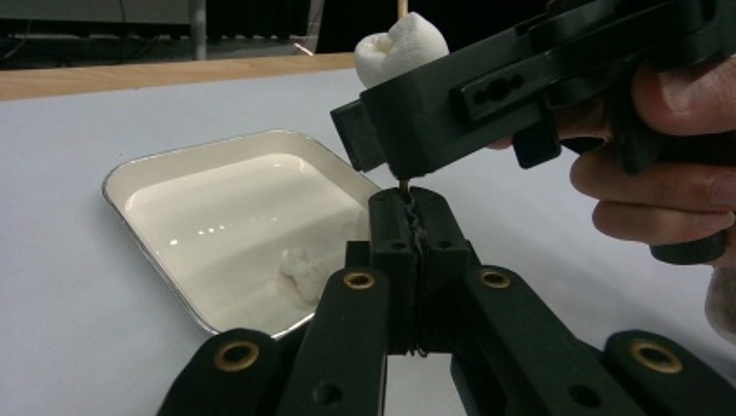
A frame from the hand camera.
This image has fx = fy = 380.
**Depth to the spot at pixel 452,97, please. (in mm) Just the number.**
92

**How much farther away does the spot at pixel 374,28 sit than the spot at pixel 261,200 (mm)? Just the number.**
900

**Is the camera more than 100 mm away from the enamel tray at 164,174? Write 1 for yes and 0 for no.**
1

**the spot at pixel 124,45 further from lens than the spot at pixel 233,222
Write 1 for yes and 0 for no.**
1

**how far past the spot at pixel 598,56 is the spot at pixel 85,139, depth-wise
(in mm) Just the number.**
173

